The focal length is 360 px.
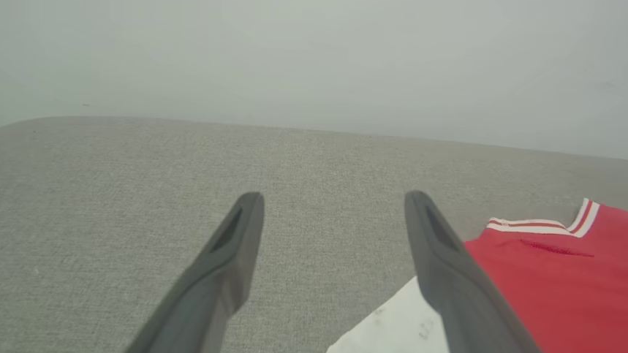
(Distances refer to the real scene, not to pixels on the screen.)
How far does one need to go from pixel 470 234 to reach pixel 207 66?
1.586 feet

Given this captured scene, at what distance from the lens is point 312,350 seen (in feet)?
0.709

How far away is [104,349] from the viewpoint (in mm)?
213

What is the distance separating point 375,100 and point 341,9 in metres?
0.159

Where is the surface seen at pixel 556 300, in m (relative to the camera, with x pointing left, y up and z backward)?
(-0.181, -0.094, -0.249)

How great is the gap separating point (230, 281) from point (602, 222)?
0.365 metres

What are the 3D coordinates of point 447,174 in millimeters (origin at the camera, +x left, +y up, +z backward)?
(-149, 3, -390)

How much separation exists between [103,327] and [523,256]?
306 millimetres

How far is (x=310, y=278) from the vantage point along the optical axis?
0.259 meters

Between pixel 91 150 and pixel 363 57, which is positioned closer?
pixel 91 150

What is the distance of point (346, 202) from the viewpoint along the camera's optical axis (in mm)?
332

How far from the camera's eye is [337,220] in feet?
1.023

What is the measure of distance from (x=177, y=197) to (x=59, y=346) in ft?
0.462

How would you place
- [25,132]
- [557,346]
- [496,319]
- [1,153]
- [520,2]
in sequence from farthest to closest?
[520,2] → [25,132] → [1,153] → [557,346] → [496,319]

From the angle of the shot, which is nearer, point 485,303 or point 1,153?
point 485,303

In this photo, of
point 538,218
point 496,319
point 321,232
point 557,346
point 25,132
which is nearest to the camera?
point 496,319

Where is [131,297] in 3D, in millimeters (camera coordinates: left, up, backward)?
(119, -79, -242)

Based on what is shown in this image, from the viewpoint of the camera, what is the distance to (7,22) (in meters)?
0.561

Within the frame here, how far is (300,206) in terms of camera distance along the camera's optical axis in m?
0.325

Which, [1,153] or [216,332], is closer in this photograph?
[216,332]

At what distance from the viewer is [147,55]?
1.925ft

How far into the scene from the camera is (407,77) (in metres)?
0.597

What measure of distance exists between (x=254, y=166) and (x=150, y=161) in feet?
0.342
